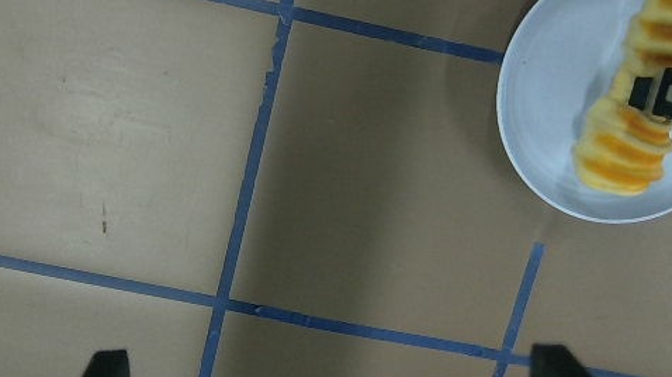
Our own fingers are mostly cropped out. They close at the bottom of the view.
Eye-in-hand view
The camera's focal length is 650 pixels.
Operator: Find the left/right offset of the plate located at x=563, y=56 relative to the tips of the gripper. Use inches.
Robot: 8.0 in to the right.
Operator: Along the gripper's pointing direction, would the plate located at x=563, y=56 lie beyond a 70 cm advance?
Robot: No.
